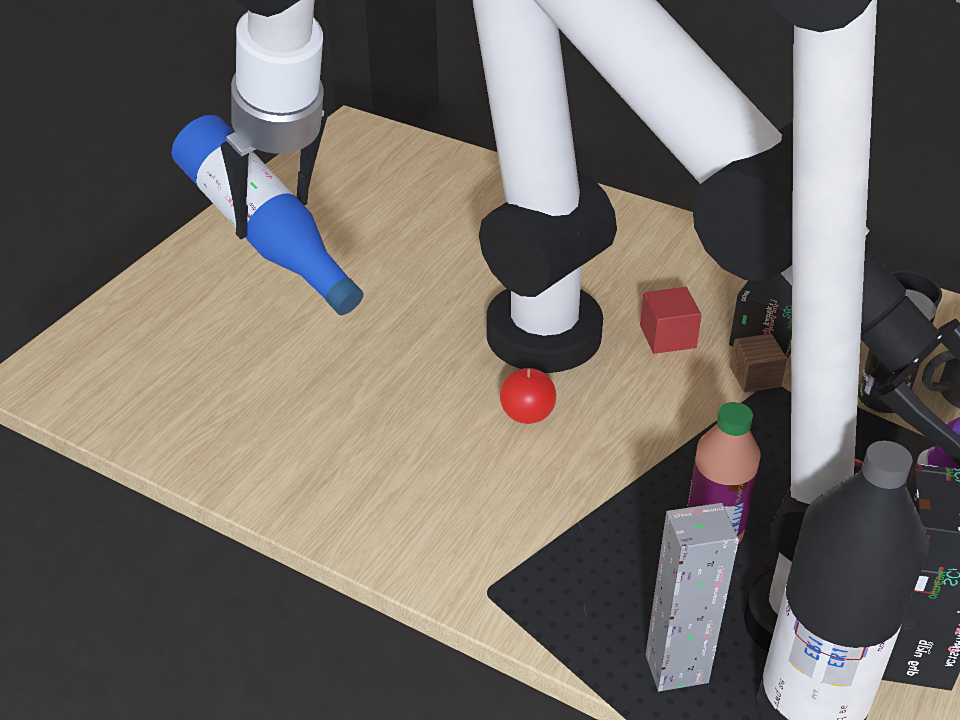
To grasp the box at (690, 595), the gripper must open about 0.057 m.
The straight-line distance between the mug at (946, 379) and the cube at (670, 320) is 0.302 m.
From the lens, the mug at (946, 379) is about 1.308 m away.
Looking at the cube at (670, 320) and the box at (690, 595), the one further back is the cube.
